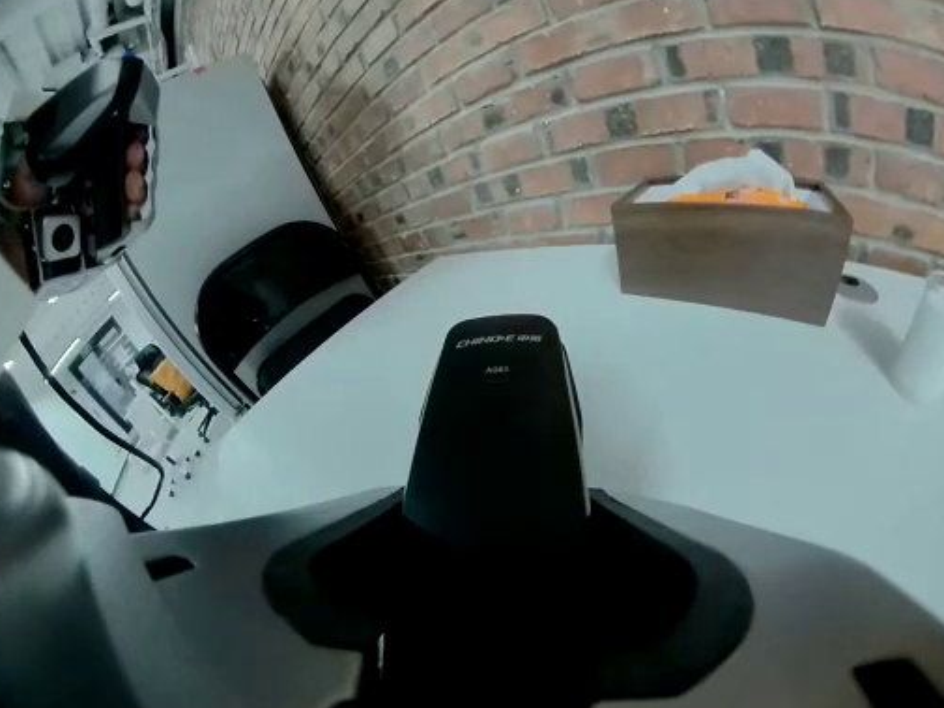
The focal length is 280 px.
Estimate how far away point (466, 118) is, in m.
0.381
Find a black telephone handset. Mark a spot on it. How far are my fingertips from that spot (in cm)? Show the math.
Where the fingertips would meet: at (489, 489), depth ≈ 10.7 cm
Black telephone handset: at (496, 419), depth ≈ 10.0 cm
Ahead = object depth - fingertip depth = 10.0 - 10.7 = -0.7 cm
Right of the fingertips ≈ 0.3 cm
Down from the fingertips ≈ -3.1 cm
Straight-line distance = √(ahead² + right² + down²) = √((-0.7)² + 0.3² + (-3.1)²) = 3.2 cm
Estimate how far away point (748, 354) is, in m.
0.184
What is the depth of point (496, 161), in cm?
41.6
